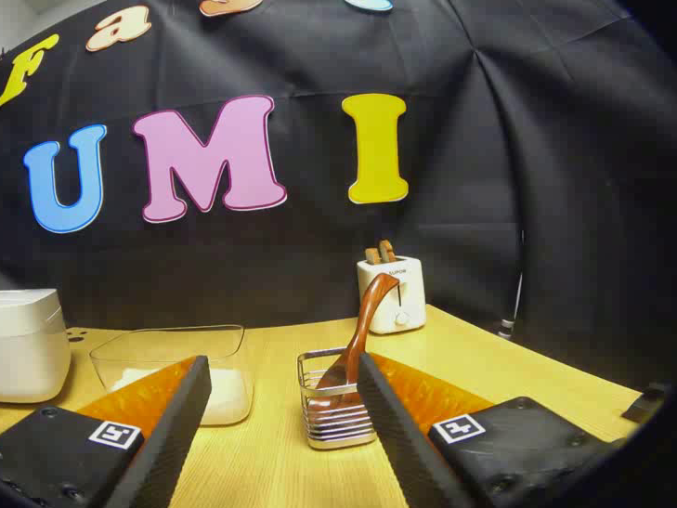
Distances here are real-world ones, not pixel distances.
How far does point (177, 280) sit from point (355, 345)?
1.862ft

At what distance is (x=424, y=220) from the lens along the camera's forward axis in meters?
0.758

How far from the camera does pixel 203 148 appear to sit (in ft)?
1.980

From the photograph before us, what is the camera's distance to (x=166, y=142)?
1.883ft

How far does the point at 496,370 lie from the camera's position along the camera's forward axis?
1.288ft

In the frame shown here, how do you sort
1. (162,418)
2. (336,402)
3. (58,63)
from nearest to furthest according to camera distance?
(162,418), (336,402), (58,63)

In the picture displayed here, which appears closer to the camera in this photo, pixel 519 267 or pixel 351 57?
pixel 351 57

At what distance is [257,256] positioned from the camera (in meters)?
0.712

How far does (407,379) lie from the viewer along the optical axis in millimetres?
120

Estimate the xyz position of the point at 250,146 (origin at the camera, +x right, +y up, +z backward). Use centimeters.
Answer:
(-19.7, 28.4, -62.8)

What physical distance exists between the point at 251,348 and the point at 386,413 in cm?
57.9

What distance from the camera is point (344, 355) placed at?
0.306 metres

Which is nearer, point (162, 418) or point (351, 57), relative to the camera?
point (162, 418)

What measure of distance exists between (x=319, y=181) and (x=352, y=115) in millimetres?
206

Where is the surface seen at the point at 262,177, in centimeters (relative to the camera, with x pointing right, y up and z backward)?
(-17.3, 20.1, -65.6)

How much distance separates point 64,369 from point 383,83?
3.295 ft

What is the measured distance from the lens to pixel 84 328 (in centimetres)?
67.0

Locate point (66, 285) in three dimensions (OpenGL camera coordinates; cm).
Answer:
(-77.1, -12.9, -59.3)

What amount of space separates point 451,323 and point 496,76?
0.742 meters

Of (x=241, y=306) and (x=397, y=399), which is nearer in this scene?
(x=397, y=399)

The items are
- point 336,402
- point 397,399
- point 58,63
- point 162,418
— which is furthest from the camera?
point 58,63

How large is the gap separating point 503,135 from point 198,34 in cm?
88.4

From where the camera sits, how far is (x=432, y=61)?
0.649 meters
